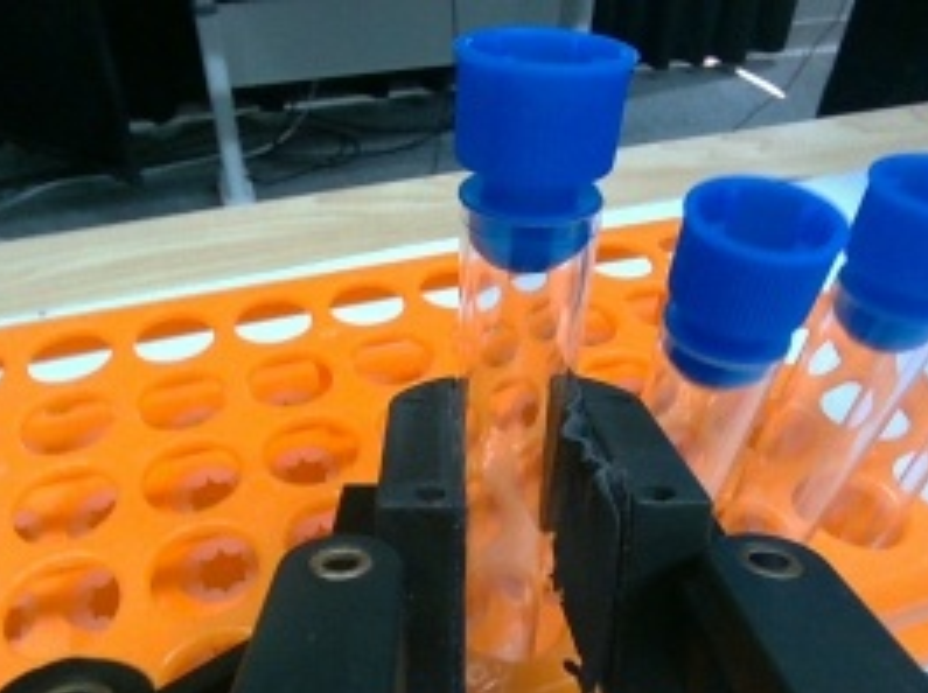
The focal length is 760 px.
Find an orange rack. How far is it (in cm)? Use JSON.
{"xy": [1, 498], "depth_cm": 13.8}
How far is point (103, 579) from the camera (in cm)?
12.7
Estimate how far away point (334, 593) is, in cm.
6.5
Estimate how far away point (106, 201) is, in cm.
167.1
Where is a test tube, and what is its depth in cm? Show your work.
Position in the image: (761, 243)
Edges: (663, 427), (783, 182)
Size in the image = √((783 − 663)² + (427 − 182)²) = 273 px
Actual size ≈ 2.8 cm
Distance = focal length × actual size / size in the image = 760 × 2.8 / 273 = 7.8 cm
